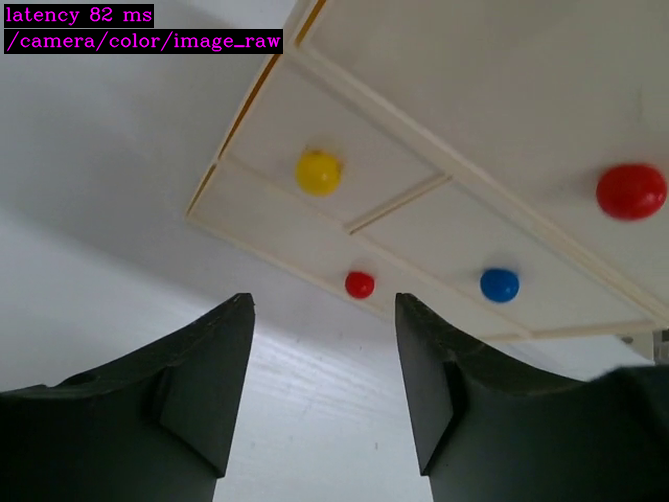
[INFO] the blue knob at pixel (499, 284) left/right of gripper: right
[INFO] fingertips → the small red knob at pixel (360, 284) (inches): 4.3
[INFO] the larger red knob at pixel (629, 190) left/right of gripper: right
